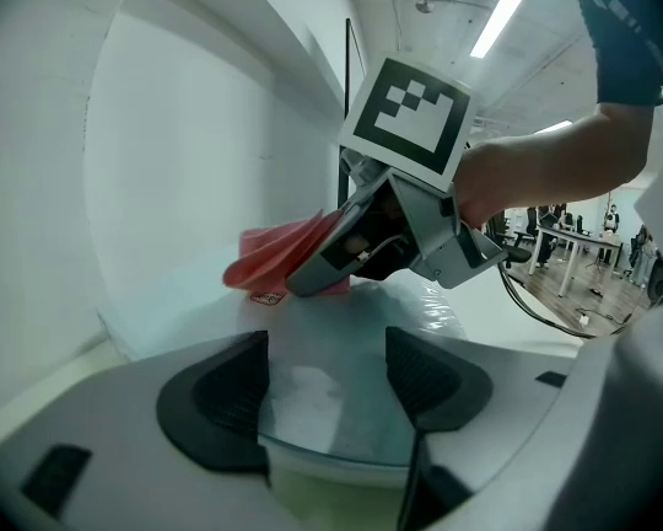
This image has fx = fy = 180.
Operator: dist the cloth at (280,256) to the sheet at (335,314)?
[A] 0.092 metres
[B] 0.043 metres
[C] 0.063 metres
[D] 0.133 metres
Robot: [C] 0.063 metres
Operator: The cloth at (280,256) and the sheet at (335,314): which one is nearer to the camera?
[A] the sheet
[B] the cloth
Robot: [A] the sheet
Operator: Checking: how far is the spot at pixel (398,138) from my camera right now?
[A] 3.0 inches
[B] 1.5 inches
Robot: [A] 3.0 inches
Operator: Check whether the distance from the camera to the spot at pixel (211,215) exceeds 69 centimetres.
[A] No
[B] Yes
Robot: [A] No
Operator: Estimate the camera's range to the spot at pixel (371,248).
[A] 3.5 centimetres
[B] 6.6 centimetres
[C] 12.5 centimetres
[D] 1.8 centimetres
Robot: [C] 12.5 centimetres
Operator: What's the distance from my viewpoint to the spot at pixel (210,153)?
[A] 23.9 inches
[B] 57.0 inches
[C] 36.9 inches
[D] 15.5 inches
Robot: [D] 15.5 inches
